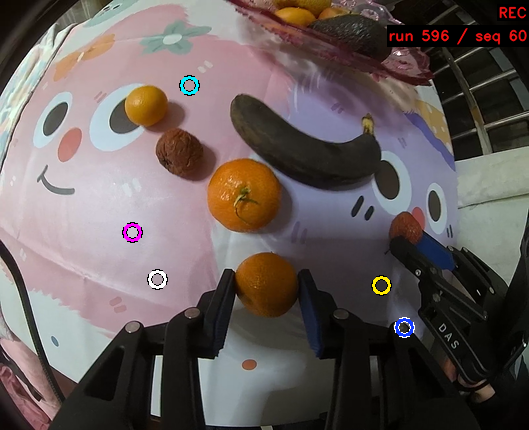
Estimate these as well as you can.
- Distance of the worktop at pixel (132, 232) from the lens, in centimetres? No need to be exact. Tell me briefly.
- Maybe 12 cm.
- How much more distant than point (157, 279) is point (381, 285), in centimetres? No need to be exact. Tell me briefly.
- 4 cm, approximately.
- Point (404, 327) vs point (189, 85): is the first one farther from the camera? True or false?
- false
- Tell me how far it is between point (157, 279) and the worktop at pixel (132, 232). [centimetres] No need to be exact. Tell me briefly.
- Around 4 cm.
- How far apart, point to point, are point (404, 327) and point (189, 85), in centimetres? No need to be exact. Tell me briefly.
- The distance is about 21 cm.
